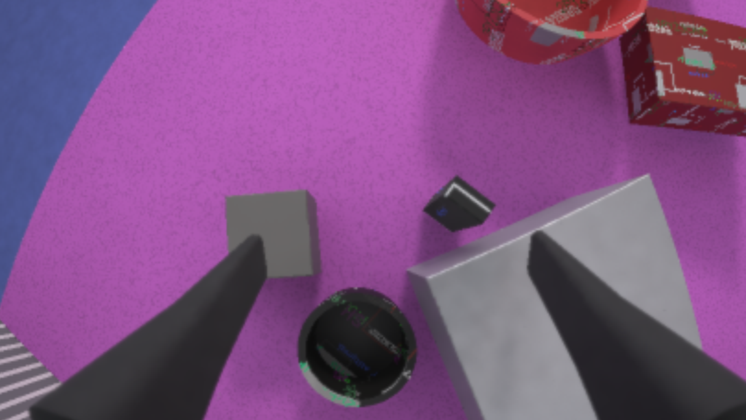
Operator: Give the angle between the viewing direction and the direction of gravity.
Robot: roughly 6 deg
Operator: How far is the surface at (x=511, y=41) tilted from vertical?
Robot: roughly 12 deg
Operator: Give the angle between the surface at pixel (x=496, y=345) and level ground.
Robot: roughly 0 deg
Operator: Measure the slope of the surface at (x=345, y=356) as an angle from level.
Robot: roughly 0 deg
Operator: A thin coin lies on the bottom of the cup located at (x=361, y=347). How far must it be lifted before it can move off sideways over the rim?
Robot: roughly 36 mm
